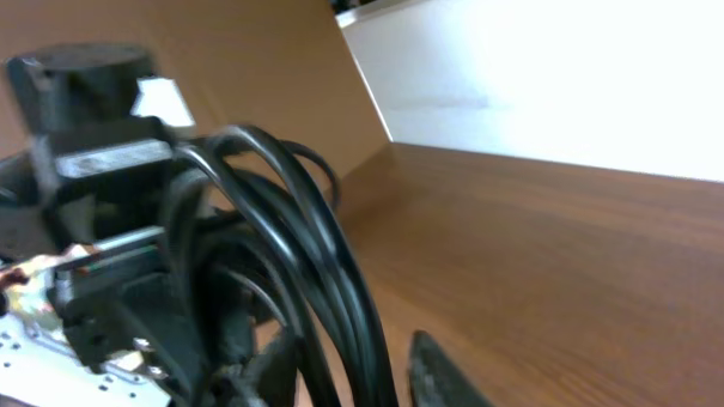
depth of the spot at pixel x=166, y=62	842 millimetres
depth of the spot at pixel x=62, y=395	379 millimetres
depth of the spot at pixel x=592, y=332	478 millimetres
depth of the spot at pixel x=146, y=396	410 millimetres
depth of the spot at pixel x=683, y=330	436 millimetres
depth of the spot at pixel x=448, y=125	974 millimetres
